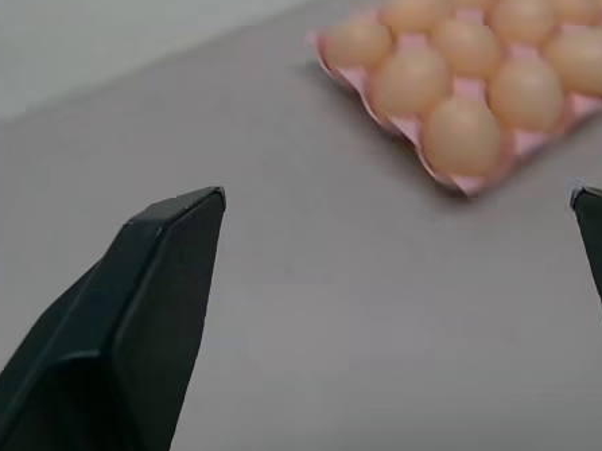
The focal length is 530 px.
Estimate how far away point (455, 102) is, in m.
0.259
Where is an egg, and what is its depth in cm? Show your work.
Pixel: (461, 135)
Edge pixels: (422, 136), (500, 136)
Span in the image = 500 − 422 = 78 px
True span ≈ 3.8 cm
Depth = focal length × true span ÷ span in the image = 530 × 3.8 ÷ 78 = 25.8 cm
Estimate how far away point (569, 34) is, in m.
0.287
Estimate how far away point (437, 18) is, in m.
0.288
